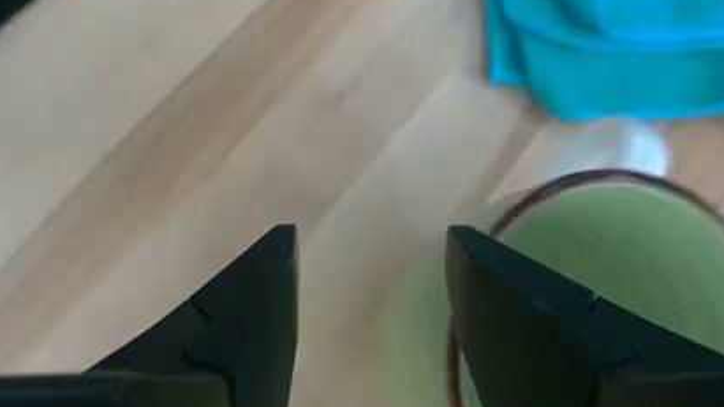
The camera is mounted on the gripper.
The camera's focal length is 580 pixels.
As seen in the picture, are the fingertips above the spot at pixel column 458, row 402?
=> yes
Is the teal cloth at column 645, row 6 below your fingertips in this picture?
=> no
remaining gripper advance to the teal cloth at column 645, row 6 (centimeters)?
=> 17.2
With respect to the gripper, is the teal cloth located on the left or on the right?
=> right
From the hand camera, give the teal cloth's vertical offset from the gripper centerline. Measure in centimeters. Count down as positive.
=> -2.7
